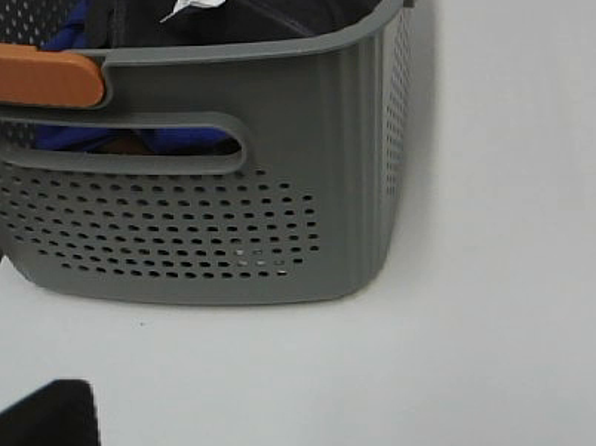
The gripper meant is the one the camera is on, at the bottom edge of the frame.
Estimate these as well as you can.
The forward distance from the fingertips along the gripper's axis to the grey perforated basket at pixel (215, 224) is 26.0 cm.
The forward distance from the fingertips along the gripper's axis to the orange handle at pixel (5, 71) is 20.3 cm.
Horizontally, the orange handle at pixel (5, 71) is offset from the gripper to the left.
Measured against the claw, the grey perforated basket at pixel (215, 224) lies left.
